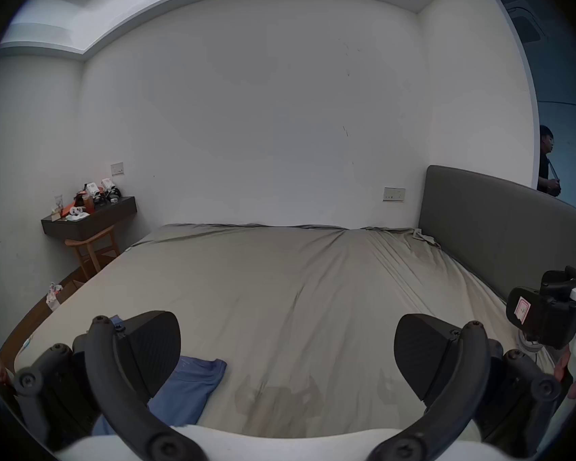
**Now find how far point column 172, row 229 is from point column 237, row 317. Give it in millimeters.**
948 millimeters

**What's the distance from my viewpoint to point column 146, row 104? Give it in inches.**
37.6 inches

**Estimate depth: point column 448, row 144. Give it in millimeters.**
1032 millimeters

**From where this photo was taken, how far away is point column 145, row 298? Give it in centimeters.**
58.5 centimeters

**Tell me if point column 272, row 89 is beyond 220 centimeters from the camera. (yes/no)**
No

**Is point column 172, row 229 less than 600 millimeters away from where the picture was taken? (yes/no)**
No

